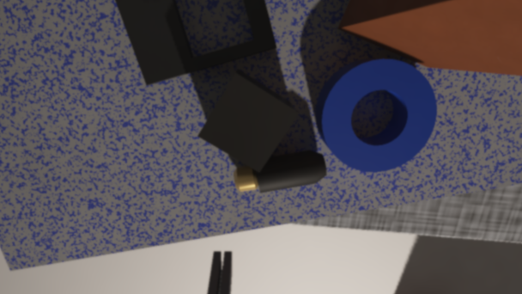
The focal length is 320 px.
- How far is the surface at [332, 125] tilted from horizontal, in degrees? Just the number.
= 0
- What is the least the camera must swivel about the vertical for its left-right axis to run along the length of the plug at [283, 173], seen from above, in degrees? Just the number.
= 10
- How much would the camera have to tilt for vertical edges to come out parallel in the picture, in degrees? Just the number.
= 73
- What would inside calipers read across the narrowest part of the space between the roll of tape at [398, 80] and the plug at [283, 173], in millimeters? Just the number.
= 5
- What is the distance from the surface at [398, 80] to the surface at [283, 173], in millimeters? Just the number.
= 81
